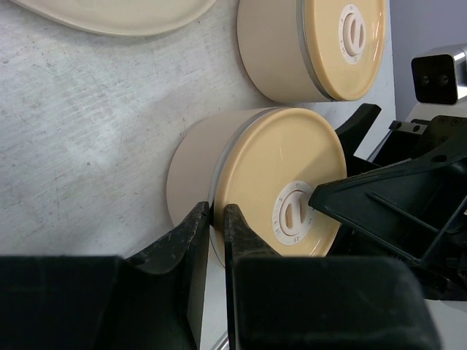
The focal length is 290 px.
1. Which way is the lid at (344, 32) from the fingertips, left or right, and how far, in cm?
8.9 centimeters right
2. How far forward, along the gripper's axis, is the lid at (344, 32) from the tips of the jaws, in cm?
13.2 centimeters
